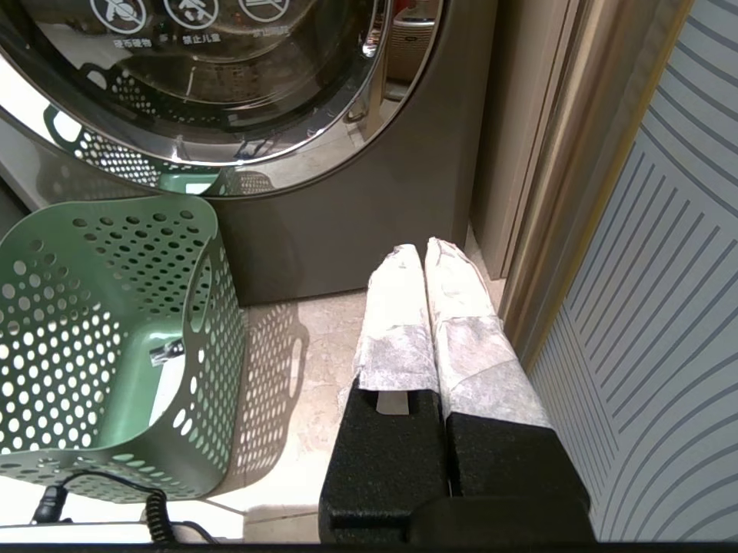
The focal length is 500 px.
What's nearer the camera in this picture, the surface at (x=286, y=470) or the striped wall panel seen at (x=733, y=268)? The striped wall panel seen at (x=733, y=268).
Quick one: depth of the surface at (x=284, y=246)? 32.3 inches.
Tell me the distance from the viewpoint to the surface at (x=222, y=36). 21.7 inches.
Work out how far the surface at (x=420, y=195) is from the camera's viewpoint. 30.5 inches.
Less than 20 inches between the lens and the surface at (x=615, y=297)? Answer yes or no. Yes.
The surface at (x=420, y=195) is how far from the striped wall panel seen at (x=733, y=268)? 22.5 inches.
